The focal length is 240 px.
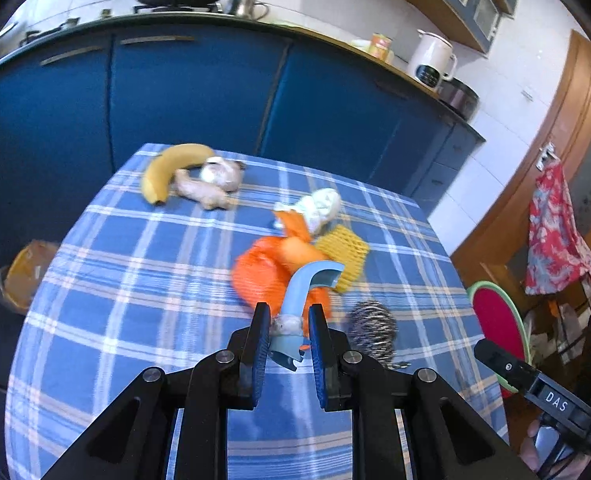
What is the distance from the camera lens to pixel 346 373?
7.1cm

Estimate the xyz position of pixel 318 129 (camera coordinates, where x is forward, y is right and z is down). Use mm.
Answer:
(634, 65, -311)

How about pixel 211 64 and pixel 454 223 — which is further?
pixel 454 223

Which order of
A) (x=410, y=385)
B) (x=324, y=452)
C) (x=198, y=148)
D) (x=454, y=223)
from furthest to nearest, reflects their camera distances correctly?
(x=454, y=223) > (x=198, y=148) > (x=324, y=452) > (x=410, y=385)

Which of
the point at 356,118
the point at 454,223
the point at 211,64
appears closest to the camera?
the point at 211,64

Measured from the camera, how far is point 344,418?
153 mm

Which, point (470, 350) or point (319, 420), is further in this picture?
point (470, 350)

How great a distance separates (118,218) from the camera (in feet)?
0.724

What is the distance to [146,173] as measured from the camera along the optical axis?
0.800 feet

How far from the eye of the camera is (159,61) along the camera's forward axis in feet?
1.076

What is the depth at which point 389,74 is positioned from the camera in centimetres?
55.6

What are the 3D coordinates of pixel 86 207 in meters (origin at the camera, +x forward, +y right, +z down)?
(0.453, -0.545, -0.090)

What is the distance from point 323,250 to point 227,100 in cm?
43.0

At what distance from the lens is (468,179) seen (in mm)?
1150

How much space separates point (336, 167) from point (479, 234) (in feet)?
3.325

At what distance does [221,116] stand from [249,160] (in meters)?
0.216

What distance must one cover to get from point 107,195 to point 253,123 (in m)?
0.406

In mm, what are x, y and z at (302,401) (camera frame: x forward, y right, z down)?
(156, 6, 124)

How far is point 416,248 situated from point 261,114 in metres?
0.458

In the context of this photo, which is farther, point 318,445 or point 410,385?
point 318,445

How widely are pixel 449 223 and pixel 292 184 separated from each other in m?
1.369

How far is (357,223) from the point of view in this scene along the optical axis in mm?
341

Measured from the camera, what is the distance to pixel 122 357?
0.133m
